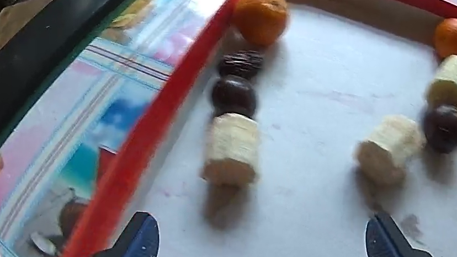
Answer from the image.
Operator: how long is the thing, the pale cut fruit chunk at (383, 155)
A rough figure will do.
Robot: 4 centimetres
